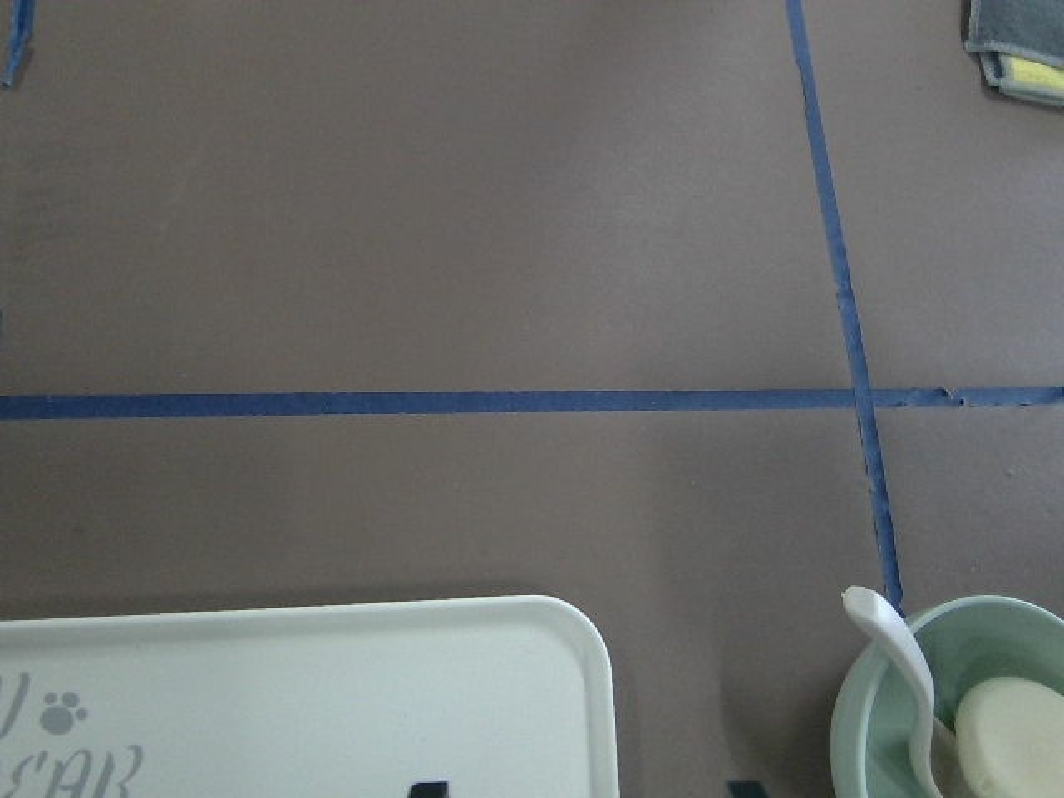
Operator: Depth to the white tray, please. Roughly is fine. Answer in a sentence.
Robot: That's 325 mm.
